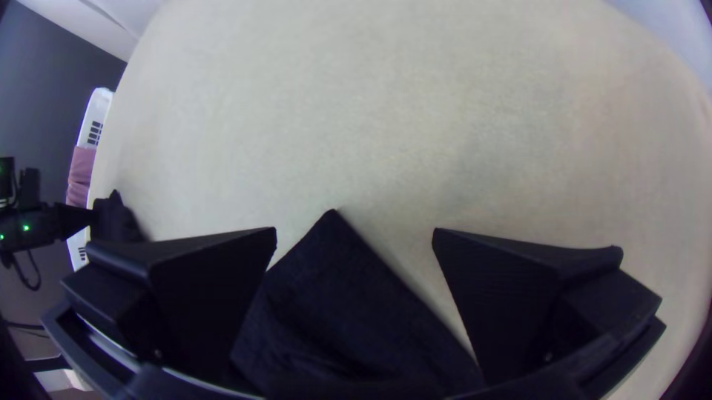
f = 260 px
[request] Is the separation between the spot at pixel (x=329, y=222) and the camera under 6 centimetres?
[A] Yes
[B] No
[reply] B
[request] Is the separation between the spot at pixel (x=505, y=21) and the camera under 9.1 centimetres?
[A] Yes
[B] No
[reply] B
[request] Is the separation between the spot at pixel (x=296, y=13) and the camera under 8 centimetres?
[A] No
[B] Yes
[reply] A
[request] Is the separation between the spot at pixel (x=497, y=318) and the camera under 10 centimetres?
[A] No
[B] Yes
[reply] B
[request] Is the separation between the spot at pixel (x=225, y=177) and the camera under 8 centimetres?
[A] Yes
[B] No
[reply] B
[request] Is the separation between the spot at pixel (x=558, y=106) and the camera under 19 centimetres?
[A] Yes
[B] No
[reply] A
